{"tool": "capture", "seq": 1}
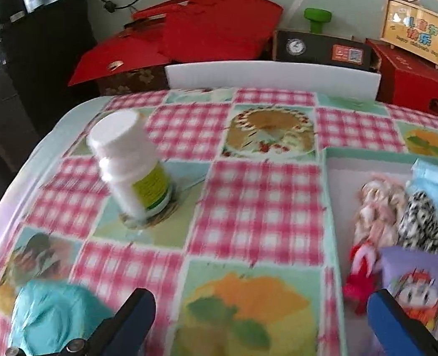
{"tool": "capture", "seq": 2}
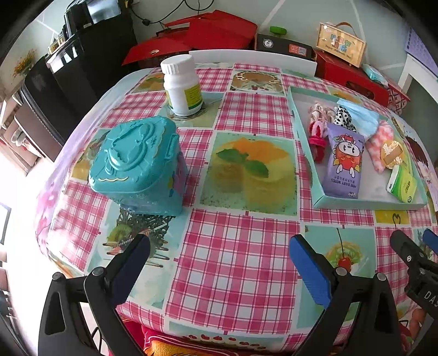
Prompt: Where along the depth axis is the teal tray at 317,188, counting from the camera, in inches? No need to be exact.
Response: 6 in.

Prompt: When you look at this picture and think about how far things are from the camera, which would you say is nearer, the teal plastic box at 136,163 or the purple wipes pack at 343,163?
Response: The teal plastic box.

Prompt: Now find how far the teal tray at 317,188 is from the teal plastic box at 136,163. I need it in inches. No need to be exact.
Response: 7 in.

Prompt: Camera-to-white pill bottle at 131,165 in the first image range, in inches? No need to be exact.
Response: 8 in.

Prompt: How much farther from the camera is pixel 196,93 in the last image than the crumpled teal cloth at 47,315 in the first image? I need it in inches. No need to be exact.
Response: 5 in.

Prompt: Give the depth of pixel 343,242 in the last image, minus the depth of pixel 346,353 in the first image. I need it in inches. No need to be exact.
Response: 1 in.

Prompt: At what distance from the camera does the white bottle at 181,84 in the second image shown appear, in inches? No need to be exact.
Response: 8 in.

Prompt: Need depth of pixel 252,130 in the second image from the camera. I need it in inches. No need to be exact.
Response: 9 in.

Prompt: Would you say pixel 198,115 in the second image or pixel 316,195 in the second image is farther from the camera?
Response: Pixel 198,115 in the second image.

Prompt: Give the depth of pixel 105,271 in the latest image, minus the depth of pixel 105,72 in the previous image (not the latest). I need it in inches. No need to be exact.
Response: -19 in.

